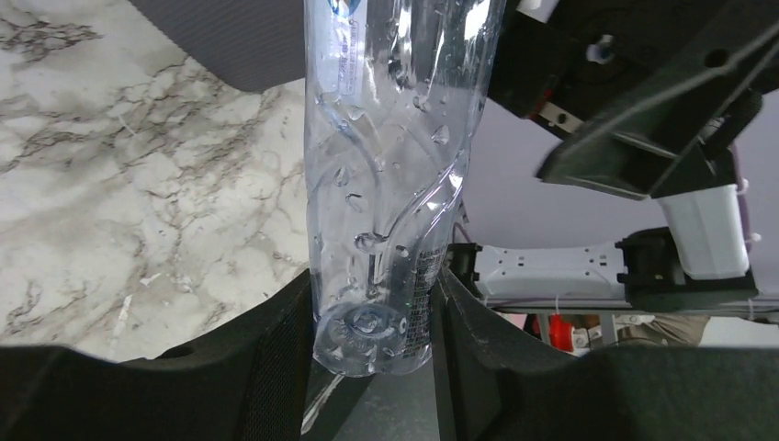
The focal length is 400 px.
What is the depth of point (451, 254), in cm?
62.8
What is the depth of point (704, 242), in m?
0.392
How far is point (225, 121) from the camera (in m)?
0.427
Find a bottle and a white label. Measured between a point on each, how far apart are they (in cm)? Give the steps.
Bottle: pixel (401, 52), depth ≈ 9.4 cm
White label: pixel (342, 45), depth ≈ 9.4 cm
Offset across the image ≈ 1.4 cm
Depth offset = 9.4 − 9.4 = 0.0 cm
Total distance = √(offset across the image² + depth offset²) = √(1.4² + 0.0²) = 1.4 cm
